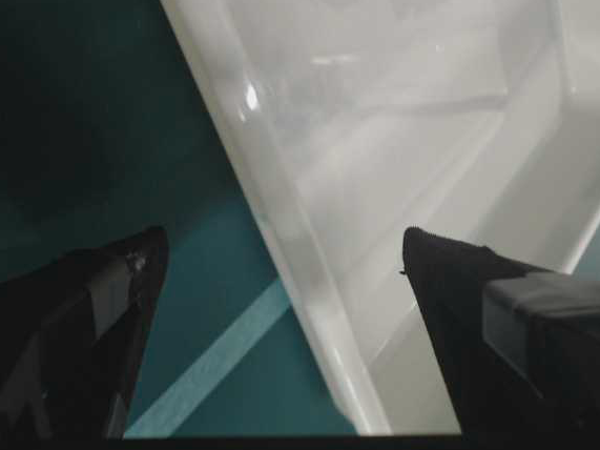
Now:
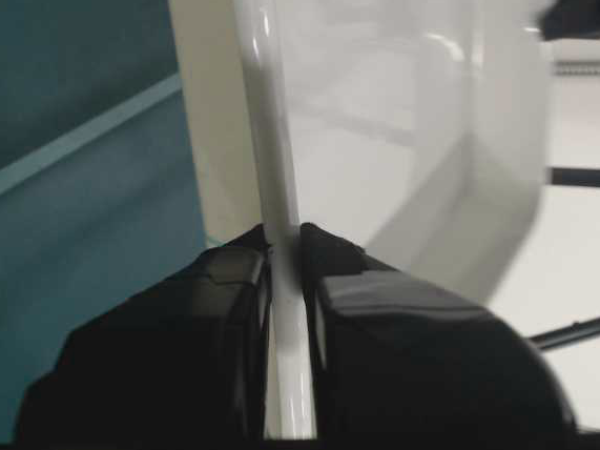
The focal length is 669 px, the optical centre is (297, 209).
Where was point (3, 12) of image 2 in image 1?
out of view
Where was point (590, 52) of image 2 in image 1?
out of view
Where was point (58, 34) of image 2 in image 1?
out of view
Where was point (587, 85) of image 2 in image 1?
out of view
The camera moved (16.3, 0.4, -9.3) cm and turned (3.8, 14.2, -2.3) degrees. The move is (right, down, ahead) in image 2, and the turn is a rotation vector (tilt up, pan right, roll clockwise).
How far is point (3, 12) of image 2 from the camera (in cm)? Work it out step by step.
Match in image 1: out of view, so can't triangulate
Estimated depth ≈ 37.7 cm
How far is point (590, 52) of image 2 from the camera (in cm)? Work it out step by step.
Match in image 1: out of view, so can't triangulate
Estimated depth ≈ 109.3 cm
